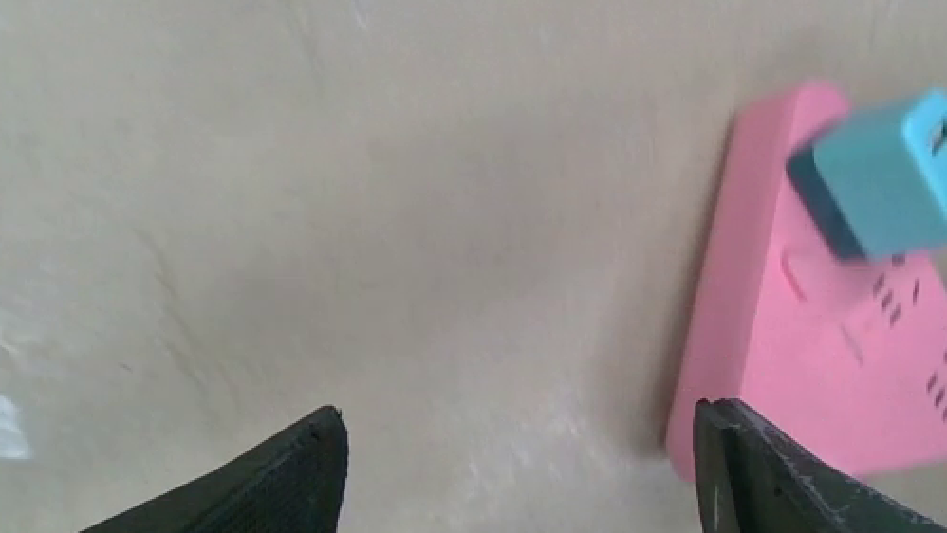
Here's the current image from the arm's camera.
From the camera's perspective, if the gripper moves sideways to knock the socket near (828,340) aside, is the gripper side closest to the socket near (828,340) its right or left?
Right.
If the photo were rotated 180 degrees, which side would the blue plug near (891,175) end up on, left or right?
Left.
